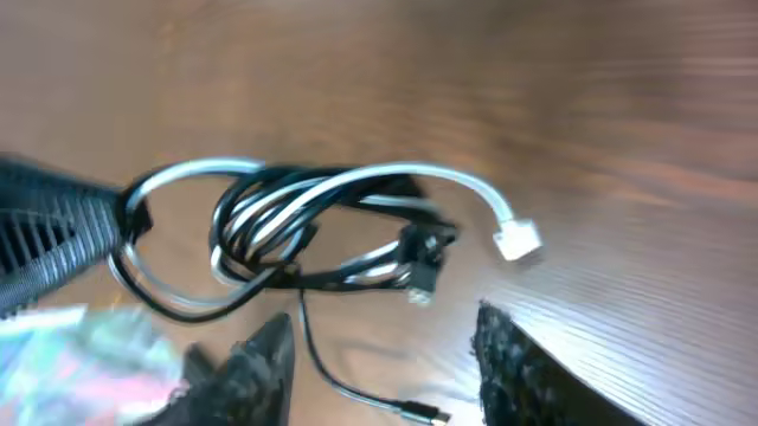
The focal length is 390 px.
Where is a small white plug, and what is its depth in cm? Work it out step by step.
Position in the image: (516, 238)
Endpoints: (497, 247), (535, 228)
Apparent size = √((535 − 497)² + (247 − 228)²) = 42 px
Real size ≈ 3.2 cm
Depth = focal length × real size / apparent size = 390 × 3.2 / 42 = 29.7 cm
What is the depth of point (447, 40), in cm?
34.7
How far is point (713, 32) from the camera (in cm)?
22.2
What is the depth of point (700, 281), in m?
0.221
